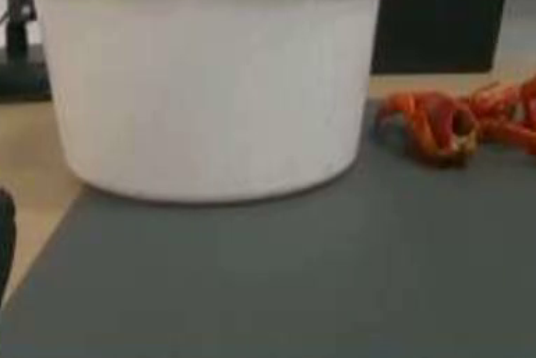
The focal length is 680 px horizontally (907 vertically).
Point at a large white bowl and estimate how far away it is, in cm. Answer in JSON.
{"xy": [209, 81], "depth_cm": 32.4}
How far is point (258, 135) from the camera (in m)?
0.337
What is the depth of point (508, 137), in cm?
41.5
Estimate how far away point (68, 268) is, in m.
0.282
